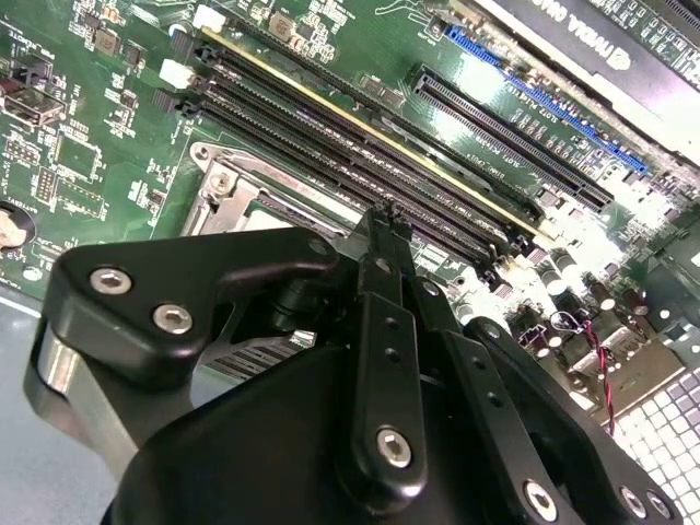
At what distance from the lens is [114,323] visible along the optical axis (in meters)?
0.07

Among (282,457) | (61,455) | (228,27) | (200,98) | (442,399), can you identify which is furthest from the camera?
(61,455)

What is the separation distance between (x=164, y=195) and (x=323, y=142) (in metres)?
0.07

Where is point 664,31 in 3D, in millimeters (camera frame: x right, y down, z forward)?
(105, -77, 143)

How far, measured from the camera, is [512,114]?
160 millimetres

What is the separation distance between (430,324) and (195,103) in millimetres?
114

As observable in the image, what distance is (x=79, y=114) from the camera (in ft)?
0.55

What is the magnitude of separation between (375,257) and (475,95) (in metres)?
0.08

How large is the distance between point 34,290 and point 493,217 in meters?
0.23

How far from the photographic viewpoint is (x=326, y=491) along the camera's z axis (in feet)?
0.20

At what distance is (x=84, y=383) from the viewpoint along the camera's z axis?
0.227ft

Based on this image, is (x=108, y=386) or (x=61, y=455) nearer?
(x=108, y=386)

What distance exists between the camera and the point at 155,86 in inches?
6.36

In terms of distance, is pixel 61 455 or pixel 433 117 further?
pixel 61 455

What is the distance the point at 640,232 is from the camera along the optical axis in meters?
0.18

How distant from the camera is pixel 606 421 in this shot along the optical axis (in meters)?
0.19

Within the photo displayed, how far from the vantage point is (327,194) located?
181 millimetres

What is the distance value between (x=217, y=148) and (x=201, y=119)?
0.47 inches

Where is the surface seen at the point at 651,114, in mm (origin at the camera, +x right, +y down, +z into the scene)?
(65, -31, 92)

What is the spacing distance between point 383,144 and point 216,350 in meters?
0.10

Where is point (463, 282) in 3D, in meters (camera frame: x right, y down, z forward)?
(0.053, 0.010, 0.201)

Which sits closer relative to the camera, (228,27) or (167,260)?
(167,260)

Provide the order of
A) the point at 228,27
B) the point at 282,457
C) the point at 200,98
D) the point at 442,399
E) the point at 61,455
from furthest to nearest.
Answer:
the point at 61,455
the point at 200,98
the point at 228,27
the point at 442,399
the point at 282,457
